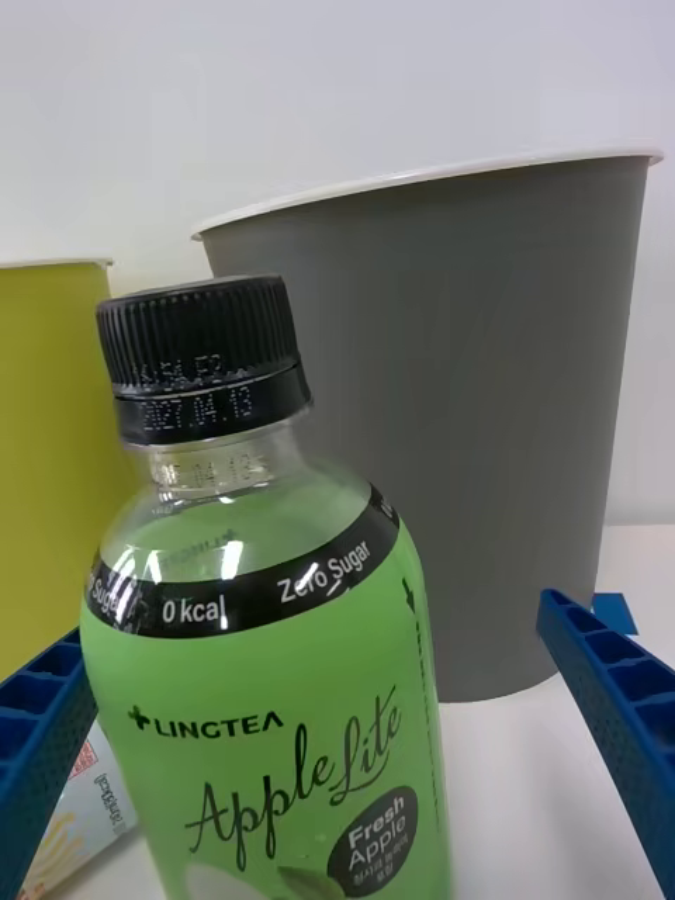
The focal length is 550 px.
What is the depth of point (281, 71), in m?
0.332
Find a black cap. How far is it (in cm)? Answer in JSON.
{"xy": [217, 357], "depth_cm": 7.6}
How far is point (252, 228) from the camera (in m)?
0.194
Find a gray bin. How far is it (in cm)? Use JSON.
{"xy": [481, 360], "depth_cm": 19.4}
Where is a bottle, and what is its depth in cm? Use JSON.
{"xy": [260, 664], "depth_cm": 7.4}
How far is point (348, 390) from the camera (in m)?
0.207
